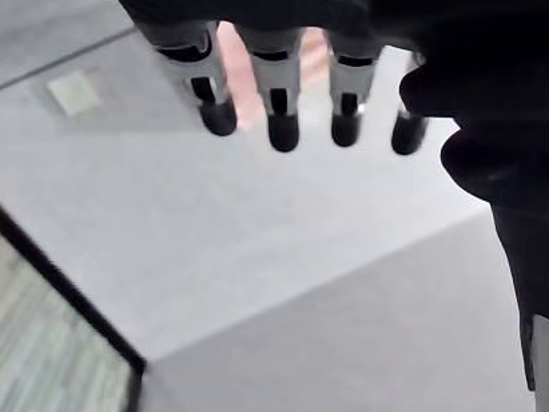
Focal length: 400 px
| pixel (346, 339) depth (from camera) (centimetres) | 111 |
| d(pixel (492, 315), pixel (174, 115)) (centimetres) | 96 |
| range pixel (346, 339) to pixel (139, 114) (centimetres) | 81 |
